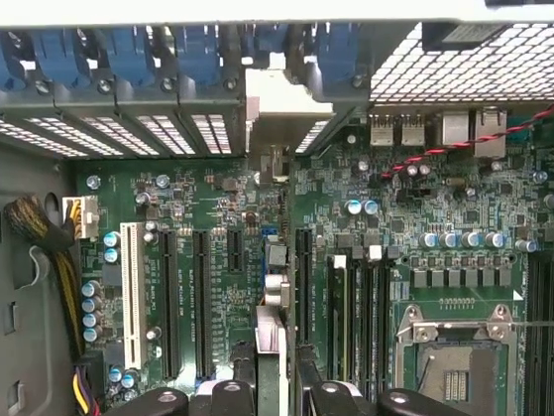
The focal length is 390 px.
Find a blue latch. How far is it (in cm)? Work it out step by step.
Position in the image: (134, 49)
Edges: (109, 61), (149, 53)
Span in pixels = √((149 - 109)² + (61 - 53)²) = 41 px
Physical span ≈ 1.2 cm
Depth = focal length · physical span / span in pixels = 390 · 1.2 / 41 = 11.4 cm
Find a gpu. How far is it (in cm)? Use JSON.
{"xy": [272, 333], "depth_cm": 14.4}
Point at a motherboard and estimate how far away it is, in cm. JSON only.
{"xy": [451, 208], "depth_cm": 23.6}
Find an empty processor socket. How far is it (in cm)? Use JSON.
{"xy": [455, 362], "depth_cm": 23.8}
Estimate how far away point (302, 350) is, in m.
0.150
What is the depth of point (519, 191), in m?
0.236
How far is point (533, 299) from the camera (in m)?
0.237
